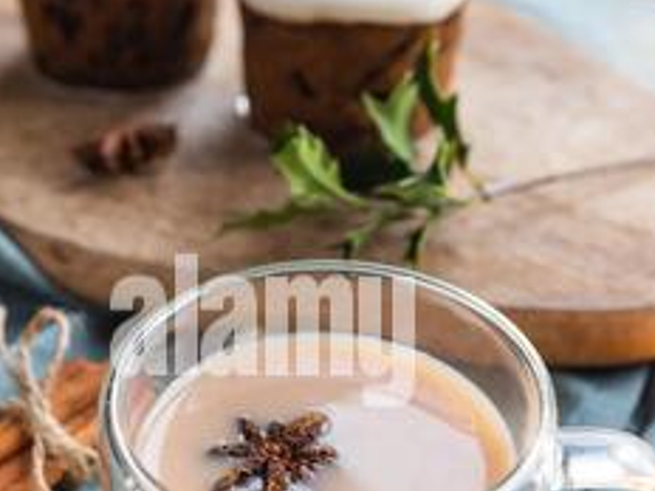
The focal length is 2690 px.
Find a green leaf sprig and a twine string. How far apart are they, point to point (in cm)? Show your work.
Green leaf sprig: pixel (402, 176), depth ≈ 74.0 cm
Twine string: pixel (43, 404), depth ≈ 67.5 cm
Difference in the image plane ≈ 11.2 cm
Depth difference = 74.0 − 67.5 = 6.5 cm
Straight-line distance = √(difference in the image plane² + depth difference²) = √(11.2² + 6.5²) = 12.9 cm
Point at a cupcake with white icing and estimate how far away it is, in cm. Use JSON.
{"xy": [345, 9], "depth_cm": 74.9}
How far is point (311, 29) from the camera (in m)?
0.76
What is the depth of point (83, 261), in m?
0.74
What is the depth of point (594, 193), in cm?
76.6
